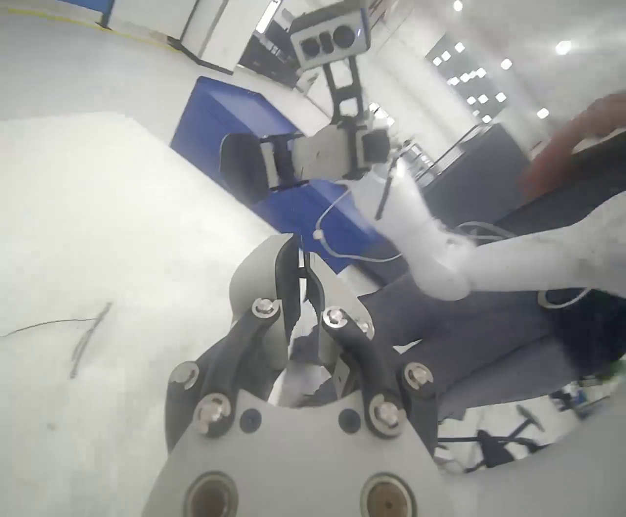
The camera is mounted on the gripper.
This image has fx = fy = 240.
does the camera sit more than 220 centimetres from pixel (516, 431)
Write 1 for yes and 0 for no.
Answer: 0
